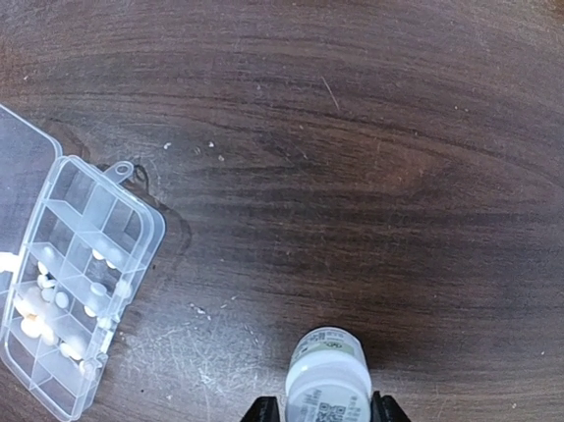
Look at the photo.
Tap the pills at (64, 299) on its side nearest the small white bottle at (329, 388). Does it scoot right or left as the camera sees it?

left

Which side of the gripper, right or left, faces toward the pills at (64, 299) in the camera image?

left

After applying np.flipud to the image, which would appear lower, the pills at (64, 299) or the small white bottle at (329, 388)?

the pills

If the pills at (64, 299) were picked up and set down right beside the small white bottle at (329, 388), would it have moved mostly away from the camera or toward the camera?

toward the camera

If a fog effect that thickens with distance were added to this image, which of the pills at (64, 299) or the small white bottle at (329, 388) would stay more clearly visible?

the small white bottle

